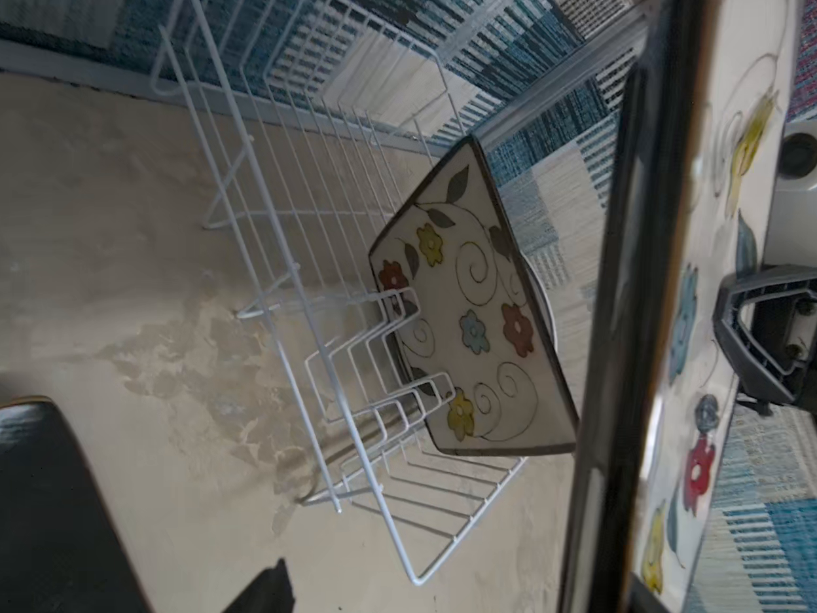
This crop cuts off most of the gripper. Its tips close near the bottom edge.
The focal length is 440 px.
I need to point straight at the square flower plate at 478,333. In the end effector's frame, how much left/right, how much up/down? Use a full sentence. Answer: It's 2.2 cm right and 6.4 cm down in the gripper's frame.
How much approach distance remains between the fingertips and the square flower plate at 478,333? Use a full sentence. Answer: The axial distance from the jaws to the square flower plate at 478,333 is 25.8 cm.
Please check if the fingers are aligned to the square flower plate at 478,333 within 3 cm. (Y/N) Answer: N
